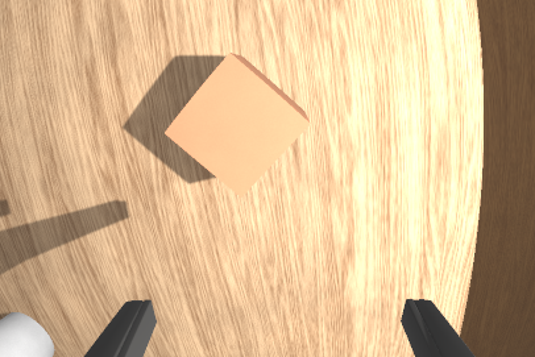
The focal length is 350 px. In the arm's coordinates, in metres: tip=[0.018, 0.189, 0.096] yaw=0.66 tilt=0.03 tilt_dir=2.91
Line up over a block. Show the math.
Block: pixel (237, 124)
Where the gripper would land: (282, 155)
Error right in the picture ≈ -0.020 m
Error up in the picture ≈ 0.027 m
Picture right, in the arm's axes = (cos(yaw), sin(yaw)) = (cos(0.66), sin(0.66)) = (0.790, 0.613)
Picture up, in the arm's axes = (-sin(yaw), cos(yaw)) = (-0.613, 0.790)
Move = error right × picture right + error up × picture up = -0.020 × (0.790, 0.613) + 0.027 × (-0.613, 0.790) = (-0.032, 0.009) m
New position = tip + move = (0.018, 0.189) + (-0.032, 0.009) = (-0.014, 0.198) m
Length of the move = √((-0.032)² + 0.009²) = 0.033 m
Lined up before the move (within 0.02 m)? 0.033 ≥ 0.02, so no
